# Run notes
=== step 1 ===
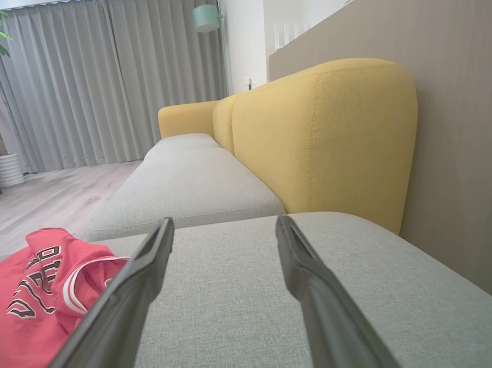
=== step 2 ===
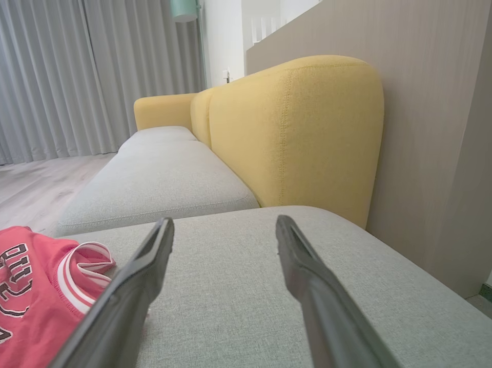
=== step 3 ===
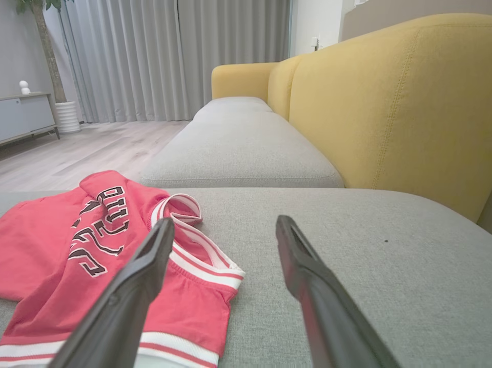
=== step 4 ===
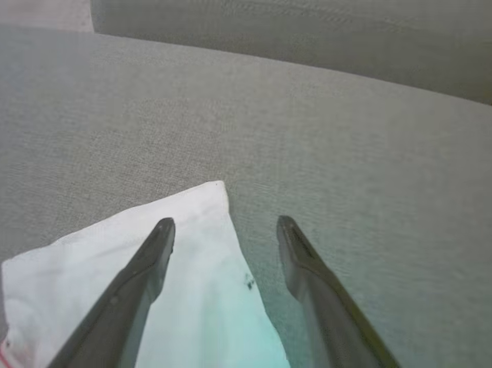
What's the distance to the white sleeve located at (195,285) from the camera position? approximately 5.3 inches
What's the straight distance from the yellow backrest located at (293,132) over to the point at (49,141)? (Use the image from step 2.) approximately 151.3 inches
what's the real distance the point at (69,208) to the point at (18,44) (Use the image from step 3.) approximately 136.5 inches
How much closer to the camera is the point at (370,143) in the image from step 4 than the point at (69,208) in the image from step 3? 6.7 inches
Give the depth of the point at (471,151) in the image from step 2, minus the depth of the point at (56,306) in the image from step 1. 13.5 inches
